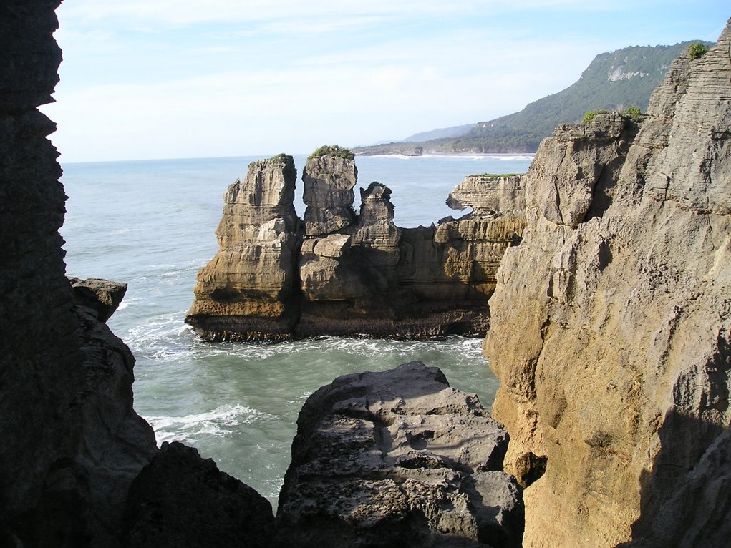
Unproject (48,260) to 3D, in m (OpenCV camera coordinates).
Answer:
(-3.02, -0.13, 6.74)

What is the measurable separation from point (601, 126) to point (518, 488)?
7.91 meters

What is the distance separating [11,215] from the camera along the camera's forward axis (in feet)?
20.5

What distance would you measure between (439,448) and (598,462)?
3379 millimetres

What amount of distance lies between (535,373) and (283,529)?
282 inches

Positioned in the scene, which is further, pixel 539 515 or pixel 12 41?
pixel 539 515

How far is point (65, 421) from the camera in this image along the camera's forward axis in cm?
706

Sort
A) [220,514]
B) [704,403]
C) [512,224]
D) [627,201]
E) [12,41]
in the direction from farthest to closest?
[512,224] > [627,201] > [704,403] > [220,514] > [12,41]

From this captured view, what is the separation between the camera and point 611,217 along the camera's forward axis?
1142 cm

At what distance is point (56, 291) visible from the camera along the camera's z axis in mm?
6842

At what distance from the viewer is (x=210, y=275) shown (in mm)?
28403

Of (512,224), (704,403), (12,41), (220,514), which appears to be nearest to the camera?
(12,41)

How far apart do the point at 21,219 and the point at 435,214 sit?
4841 centimetres

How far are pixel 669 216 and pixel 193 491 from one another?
756cm

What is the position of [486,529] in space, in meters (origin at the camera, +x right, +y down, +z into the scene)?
(1.22, 2.58, 7.15)

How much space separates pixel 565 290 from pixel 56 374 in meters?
8.17

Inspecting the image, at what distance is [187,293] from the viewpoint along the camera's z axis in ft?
120

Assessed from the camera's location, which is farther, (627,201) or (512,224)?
(512,224)

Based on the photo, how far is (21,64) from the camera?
6.27 meters

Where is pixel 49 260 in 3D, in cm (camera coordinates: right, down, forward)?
(-302, -13, 677)

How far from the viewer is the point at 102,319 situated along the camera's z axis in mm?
10326

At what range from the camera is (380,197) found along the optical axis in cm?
2992
